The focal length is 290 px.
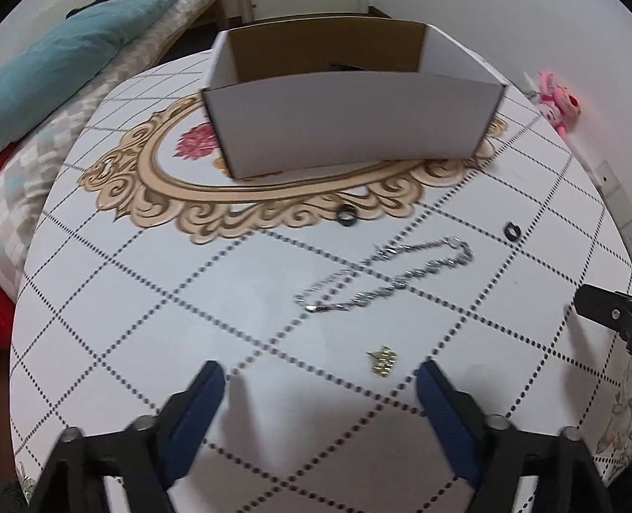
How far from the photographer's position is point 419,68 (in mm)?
220

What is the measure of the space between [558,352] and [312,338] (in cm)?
14.9

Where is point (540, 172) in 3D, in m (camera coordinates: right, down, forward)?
(0.194, -0.080, 0.188)

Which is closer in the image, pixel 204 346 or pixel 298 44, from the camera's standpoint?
pixel 204 346

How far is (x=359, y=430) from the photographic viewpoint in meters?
0.112

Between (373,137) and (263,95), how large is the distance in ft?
0.235

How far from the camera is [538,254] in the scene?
15.1 cm

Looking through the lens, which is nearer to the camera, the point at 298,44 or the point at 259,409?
the point at 259,409

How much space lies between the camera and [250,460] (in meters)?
0.105

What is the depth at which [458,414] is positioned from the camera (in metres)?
0.070

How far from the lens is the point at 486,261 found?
0.490ft

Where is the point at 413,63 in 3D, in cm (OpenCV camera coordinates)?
(9.0, -18.6, 21.7)

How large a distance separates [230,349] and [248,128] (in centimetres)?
11.8

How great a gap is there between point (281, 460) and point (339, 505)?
3.6 cm

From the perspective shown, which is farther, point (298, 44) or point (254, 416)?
point (298, 44)

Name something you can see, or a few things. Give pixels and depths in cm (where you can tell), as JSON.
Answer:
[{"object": "small gold earring", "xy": [383, 359], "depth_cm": 12.7}, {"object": "table", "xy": [128, 295], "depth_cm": 14.5}, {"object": "silver chain", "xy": [383, 276]}, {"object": "white cardboard box", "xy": [350, 121], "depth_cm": 15.2}, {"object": "teal duvet", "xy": [35, 73]}]

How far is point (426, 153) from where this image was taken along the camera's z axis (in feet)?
0.592

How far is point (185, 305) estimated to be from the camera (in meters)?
0.142
